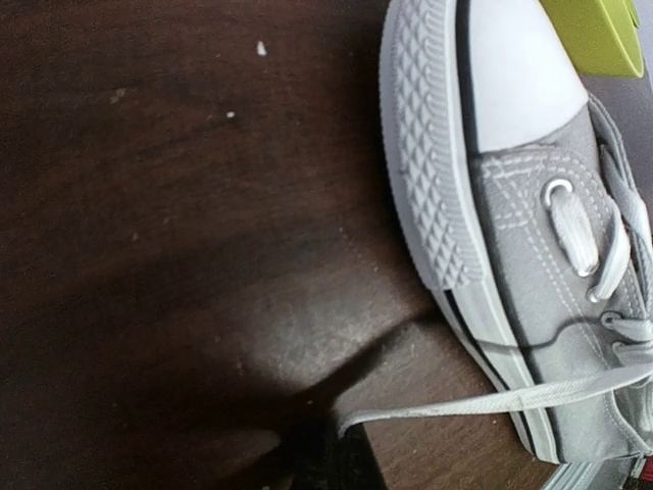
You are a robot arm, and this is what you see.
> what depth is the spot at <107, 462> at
0.06 meters or so.
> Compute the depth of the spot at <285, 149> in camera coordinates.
About 0.08 meters.
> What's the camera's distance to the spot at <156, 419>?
0.07 meters.
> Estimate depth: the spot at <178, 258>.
About 0.07 meters.
